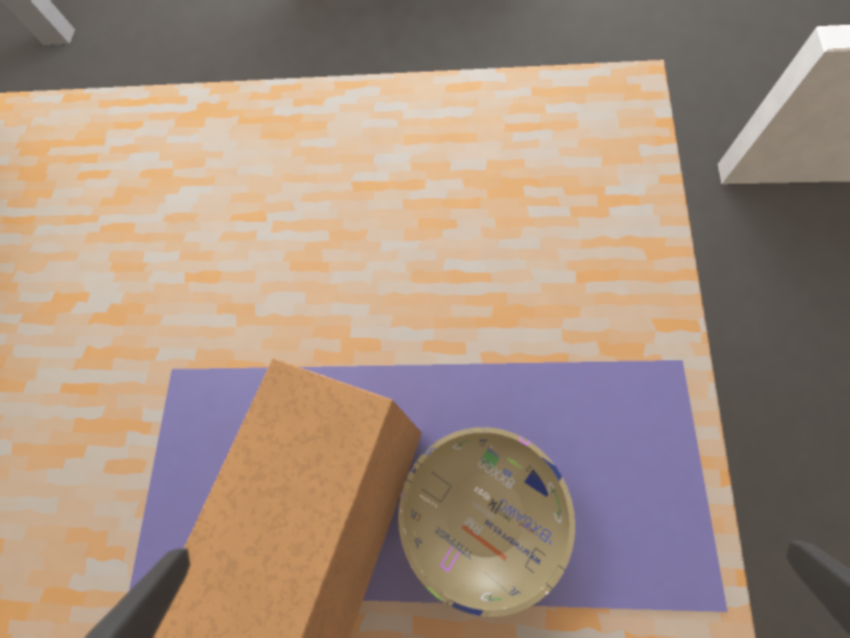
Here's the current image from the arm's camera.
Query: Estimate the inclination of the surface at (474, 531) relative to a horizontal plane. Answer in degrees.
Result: About 0°.
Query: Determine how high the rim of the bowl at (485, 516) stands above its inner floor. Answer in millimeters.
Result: About 37 mm.
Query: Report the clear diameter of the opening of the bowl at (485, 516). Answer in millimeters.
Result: About 135 mm.
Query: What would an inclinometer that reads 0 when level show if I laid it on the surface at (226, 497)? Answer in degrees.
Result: About 0°.
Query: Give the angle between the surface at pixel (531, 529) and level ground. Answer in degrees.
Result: About 30°.
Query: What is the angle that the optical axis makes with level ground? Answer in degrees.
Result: About 69°.
